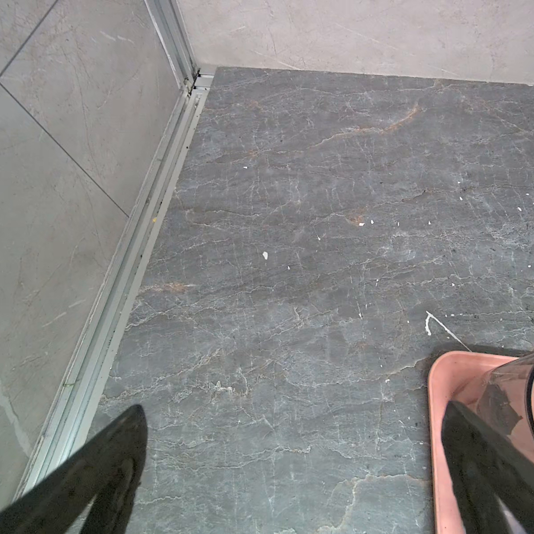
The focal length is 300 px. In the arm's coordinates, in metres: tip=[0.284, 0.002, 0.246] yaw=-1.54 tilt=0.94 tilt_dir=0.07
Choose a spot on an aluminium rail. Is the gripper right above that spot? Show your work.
Aluminium rail: at (127, 287)
Spot straight below the gripper: (306, 421)
Offset right in the picture ~ -0.227 m
Offset up in the picture ~ 0.146 m
Picture right, in the arm's axes = (cos(yaw), sin(yaw)) = (cos(-1.54), sin(-1.54)) = (0.031, -1.000)
Picture up, in the arm's axes = (-sin(yaw), cos(yaw)) = (1.000, 0.031)
Move = offset right * picture right + offset up * picture up = -0.227 * (0.031, -1.000) + 0.146 * (1.000, 0.031) = (0.139, 0.232) m
New position = tip + move = (0.284, 0.002) + (0.139, 0.232) = (0.423, 0.234) m
Length of the move = sqrt(0.139**2 + 0.232**2) = 0.270 m
Lined up (within 0.02 m)? 0.270 >= 0.02, so no
